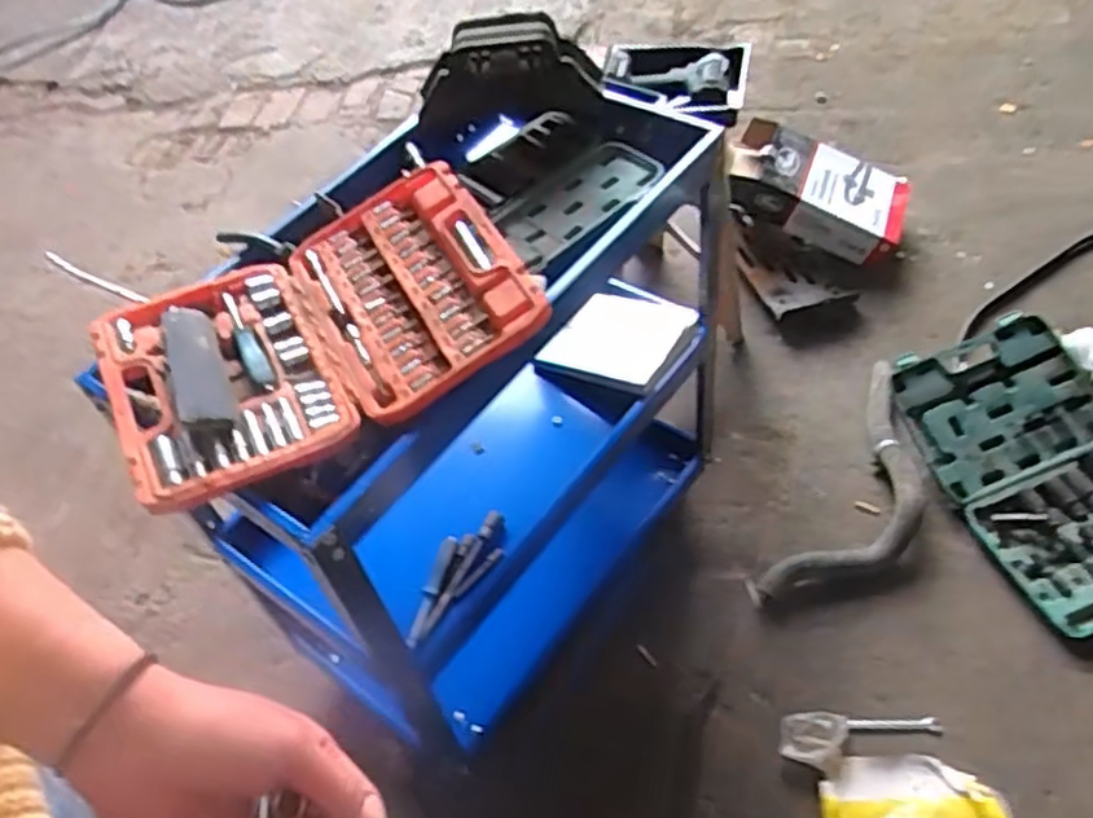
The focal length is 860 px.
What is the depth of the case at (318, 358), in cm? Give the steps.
Opposite edges: (115, 431), (512, 249)
Actual size ≈ 41.5 cm
Size in pixels = sqrt((512 - 115)^2 + (431 - 249)^2) = 437 px
Distance = focal length * actual size / size in pixels = 860 * 41.5 / 437 = 81.7 cm
